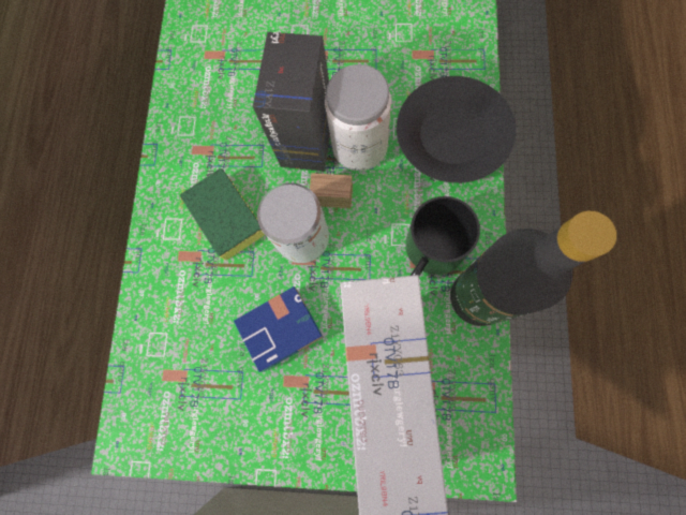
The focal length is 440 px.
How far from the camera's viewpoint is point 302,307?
0.559 m

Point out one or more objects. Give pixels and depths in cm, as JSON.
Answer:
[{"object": "block", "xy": [332, 190], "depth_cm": 57.8}, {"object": "jar", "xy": [358, 116], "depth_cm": 49.5}, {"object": "sponge", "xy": [222, 215], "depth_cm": 59.0}, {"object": "box", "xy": [278, 329], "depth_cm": 55.4}]

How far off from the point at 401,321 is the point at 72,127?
716 mm

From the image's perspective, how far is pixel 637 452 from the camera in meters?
0.836

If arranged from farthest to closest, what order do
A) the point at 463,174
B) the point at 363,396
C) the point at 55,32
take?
the point at 55,32, the point at 463,174, the point at 363,396

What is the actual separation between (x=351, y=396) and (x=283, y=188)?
0.299m

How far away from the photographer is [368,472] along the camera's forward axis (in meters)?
0.261

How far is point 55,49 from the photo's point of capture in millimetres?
690

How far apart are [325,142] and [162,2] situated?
0.726 meters

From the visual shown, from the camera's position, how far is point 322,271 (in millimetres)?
597

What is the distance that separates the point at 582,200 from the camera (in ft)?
3.559

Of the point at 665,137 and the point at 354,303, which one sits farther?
the point at 665,137

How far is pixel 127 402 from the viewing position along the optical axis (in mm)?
573

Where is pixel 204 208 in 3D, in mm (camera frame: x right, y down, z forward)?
(-188, -66, 593)

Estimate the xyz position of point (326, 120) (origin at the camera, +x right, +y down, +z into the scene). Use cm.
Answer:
(-2.2, -18.4, 59.1)

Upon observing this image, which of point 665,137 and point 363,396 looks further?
point 665,137

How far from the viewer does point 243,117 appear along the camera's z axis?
0.657 m

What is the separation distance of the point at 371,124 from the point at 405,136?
0.398 feet
